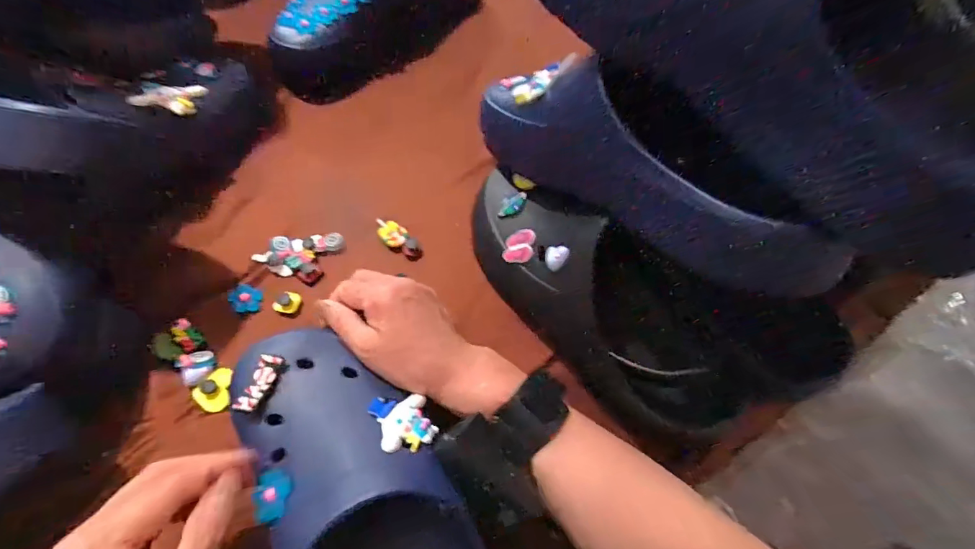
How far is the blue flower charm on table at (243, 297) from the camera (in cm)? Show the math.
Edges: (227, 299), (263, 299)
True span ≈ 3.0 cm
Span in the image = 263 − 227 = 36 px
Focal length ≈ 450 px
Distance from the camera = focal length × true span ÷ span in the image = 450 × 3.0 ÷ 36 = 37.5 cm
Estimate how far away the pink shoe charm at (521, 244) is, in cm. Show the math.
Edges: (520, 229), (520, 264)
True span ≈ 2.8 cm
Span in the image = 264 − 229 = 35 px
Distance from the camera = focal length × true span ÷ span in the image = 450 × 2.8 ÷ 35 = 36.0 cm
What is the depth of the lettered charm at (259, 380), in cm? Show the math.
Edges: (277, 355), (242, 412)
True span ≈ 4.3 cm
Span in the image = √((277 − 242)² + (412 − 355)²) = 67 px
Distance from the camera = focal length × true span ÷ span in the image = 450 × 4.3 ÷ 67 = 28.9 cm
